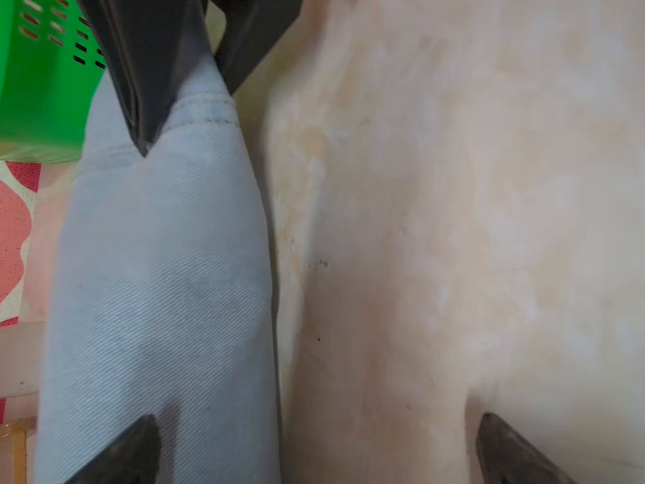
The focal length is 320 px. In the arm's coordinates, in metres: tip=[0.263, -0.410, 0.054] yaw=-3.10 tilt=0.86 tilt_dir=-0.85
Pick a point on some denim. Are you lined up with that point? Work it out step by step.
Denim: pixel (162, 272)
Going straight down, the gripper lands at: (377, 398)
Offset right in the picture ~ -0.047 m
Offset up in the picture ~ 0.044 m
Picture right, in the arm's axes = (cos(yaw), sin(yaw)) = (cos(-3.10), sin(-3.10)) = (-0.999, -0.042)
Picture up, in the arm's axes = (-sin(yaw), cos(yaw)) = (0.042, -0.999)
Move = offset right * picture right + offset up * picture up = -0.047 * (-0.999, -0.042) + 0.044 * (0.042, -0.999) = (0.049, -0.042) m
Target = tip + move = (0.263, -0.410) + (0.049, -0.042) = (0.312, -0.452) m
Length of the move = sqrt(0.049**2 + (-0.042)**2) = 0.065 m
Lined up (within 0.02 m)? 0.065 >= 0.02, so no
